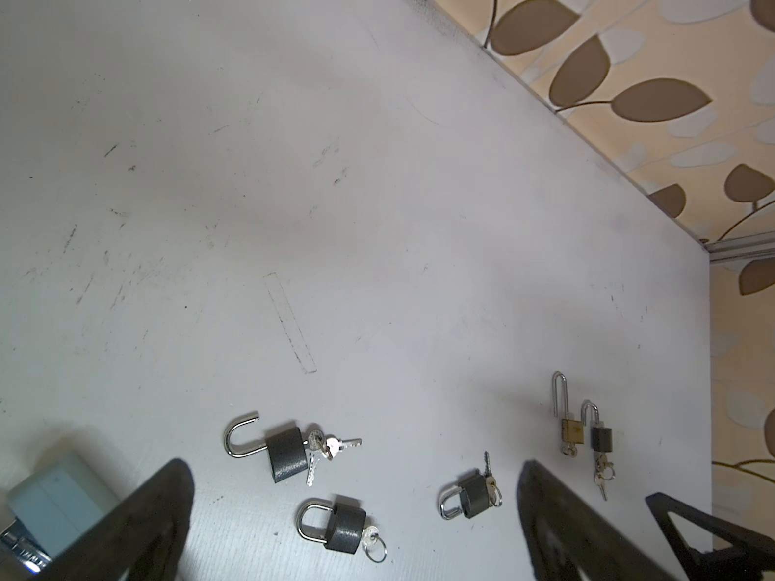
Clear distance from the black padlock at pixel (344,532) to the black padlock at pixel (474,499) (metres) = 0.112
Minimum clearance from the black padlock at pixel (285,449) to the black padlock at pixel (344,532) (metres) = 0.042
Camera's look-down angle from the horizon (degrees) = 58
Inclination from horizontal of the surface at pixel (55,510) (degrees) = 6
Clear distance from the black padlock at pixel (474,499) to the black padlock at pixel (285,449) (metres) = 0.169
